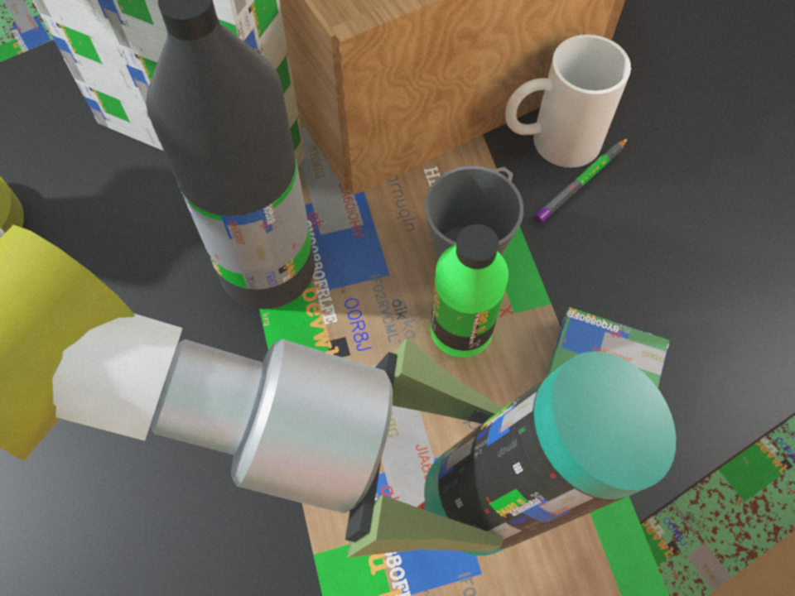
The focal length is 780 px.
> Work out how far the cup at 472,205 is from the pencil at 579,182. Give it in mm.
116 mm
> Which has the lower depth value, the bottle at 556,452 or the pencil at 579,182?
The bottle
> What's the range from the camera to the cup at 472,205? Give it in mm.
705 mm
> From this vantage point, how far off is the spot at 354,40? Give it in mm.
575 mm
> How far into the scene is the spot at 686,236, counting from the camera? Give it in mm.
729 mm
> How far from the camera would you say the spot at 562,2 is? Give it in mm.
670 mm
